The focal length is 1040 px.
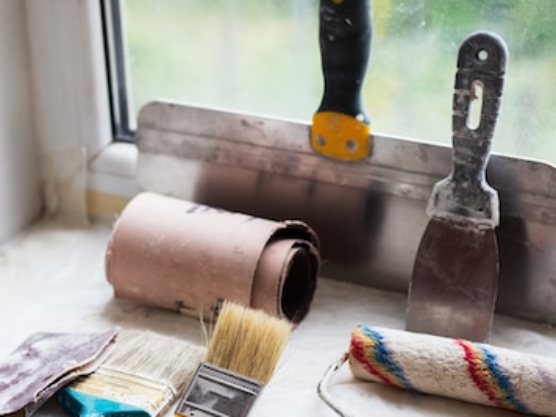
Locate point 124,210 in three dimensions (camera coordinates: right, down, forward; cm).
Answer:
(-17, 0, 114)

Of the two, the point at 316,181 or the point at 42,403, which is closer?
the point at 42,403

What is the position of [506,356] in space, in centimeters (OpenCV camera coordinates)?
(20, 13, 93)

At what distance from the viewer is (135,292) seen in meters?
1.07

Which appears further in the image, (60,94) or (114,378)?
(60,94)

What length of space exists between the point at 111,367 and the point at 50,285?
0.71 ft

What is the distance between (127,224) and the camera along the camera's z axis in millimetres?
1065

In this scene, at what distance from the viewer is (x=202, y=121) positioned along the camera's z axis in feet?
3.69

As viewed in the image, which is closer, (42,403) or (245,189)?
(42,403)

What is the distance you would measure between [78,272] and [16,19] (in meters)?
0.29

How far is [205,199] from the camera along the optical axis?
1.16 m

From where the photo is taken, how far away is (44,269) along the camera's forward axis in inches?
45.7

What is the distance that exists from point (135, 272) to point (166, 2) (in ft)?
1.02

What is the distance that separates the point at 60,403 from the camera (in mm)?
934

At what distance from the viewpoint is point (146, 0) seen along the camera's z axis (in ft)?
3.83

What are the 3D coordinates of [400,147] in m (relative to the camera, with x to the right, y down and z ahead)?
(0.12, -0.06, 1.05)

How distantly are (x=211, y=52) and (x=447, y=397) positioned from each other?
1.52ft

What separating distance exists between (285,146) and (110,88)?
246 millimetres

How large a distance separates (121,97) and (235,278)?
0.32m

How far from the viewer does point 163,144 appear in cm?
115

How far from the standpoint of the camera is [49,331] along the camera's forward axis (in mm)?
1044
